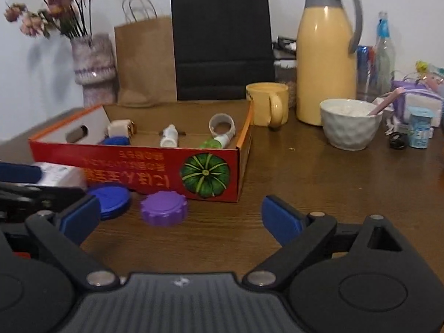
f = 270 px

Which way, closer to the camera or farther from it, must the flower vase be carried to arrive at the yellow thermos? closer
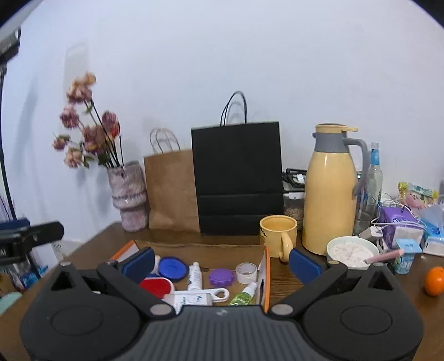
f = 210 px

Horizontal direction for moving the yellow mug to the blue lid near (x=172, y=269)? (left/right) left
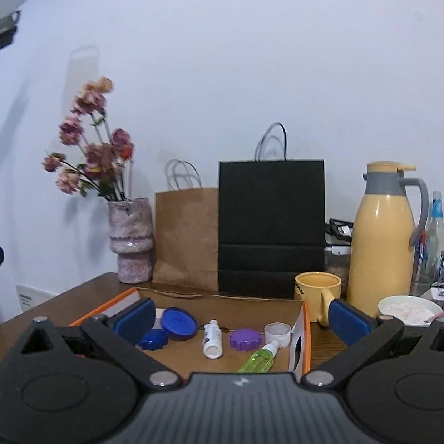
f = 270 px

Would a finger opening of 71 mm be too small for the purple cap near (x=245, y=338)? no
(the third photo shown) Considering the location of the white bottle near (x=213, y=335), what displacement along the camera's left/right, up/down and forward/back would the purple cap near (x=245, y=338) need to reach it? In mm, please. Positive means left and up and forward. (50, 9, -10)
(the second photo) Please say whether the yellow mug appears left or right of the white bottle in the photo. right
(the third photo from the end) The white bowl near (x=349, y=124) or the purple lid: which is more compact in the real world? purple lid
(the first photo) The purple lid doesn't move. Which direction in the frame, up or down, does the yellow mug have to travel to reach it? down
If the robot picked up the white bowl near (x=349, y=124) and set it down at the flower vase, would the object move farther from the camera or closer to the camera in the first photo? farther
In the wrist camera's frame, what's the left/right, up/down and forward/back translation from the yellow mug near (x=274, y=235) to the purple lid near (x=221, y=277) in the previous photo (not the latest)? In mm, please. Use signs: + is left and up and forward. (124, -80, -54)
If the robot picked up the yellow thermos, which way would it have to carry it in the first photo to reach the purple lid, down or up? down
